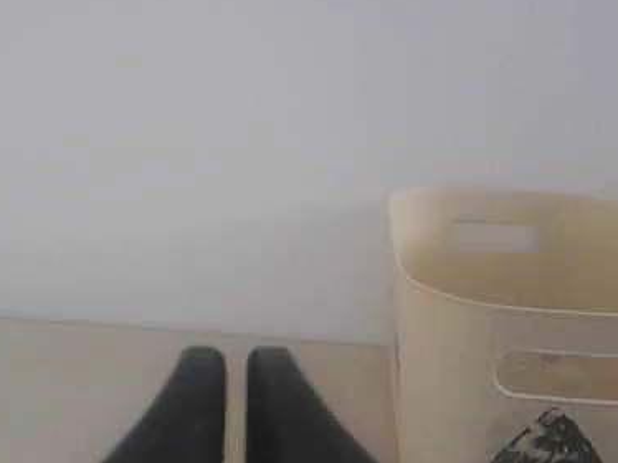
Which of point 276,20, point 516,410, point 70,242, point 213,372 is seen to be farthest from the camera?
point 70,242

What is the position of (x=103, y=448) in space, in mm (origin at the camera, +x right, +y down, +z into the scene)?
(-140, 148, 549)

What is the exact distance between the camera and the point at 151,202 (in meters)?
0.701

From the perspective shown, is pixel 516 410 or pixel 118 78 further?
pixel 118 78

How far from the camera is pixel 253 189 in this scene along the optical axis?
0.689 m

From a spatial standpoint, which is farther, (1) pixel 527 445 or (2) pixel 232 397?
(1) pixel 527 445

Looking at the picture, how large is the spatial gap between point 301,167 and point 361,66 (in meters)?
0.096

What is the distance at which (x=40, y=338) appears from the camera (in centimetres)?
71.4

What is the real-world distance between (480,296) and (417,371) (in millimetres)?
236

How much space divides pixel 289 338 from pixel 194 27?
0.934 ft

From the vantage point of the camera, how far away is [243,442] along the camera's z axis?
0.109 m

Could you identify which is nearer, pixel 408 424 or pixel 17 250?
pixel 408 424

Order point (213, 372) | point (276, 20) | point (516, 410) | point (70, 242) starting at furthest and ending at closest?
point (70, 242), point (276, 20), point (516, 410), point (213, 372)

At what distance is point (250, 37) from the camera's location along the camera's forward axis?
2.119 feet

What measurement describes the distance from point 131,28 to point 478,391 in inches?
15.69

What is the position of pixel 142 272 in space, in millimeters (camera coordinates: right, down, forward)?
(-150, 37, 725)

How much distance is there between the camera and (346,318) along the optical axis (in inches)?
28.49

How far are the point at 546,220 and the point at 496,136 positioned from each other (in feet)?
0.254

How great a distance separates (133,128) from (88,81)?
0.174 ft

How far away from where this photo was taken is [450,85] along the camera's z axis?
0.647 meters

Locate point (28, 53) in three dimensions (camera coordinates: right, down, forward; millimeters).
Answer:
(-235, -149, 666)

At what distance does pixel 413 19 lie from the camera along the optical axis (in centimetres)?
63.2

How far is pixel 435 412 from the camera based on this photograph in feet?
1.543
